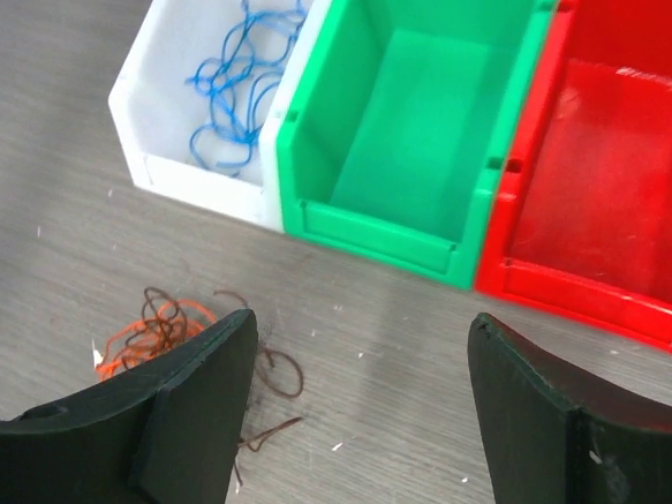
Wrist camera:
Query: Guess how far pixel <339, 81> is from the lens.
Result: 0.302 m
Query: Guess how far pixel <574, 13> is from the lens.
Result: 0.245 m
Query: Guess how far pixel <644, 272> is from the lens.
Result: 0.275 m
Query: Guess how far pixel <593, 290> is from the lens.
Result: 0.242 m
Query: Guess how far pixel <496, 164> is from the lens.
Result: 0.240 m
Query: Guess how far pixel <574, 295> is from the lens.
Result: 0.248 m
